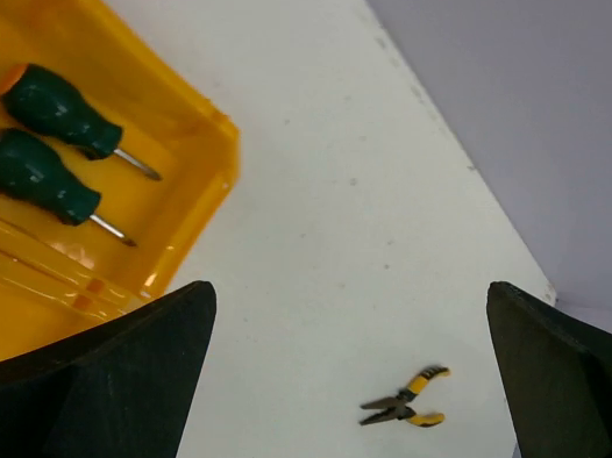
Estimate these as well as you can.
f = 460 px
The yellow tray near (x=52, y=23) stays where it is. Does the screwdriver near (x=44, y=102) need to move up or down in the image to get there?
up
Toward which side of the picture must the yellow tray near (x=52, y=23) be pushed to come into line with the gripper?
right
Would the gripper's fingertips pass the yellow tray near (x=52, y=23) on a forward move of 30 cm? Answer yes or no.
yes
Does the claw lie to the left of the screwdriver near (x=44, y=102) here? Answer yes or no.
no
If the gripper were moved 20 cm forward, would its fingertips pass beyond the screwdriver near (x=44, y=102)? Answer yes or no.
yes
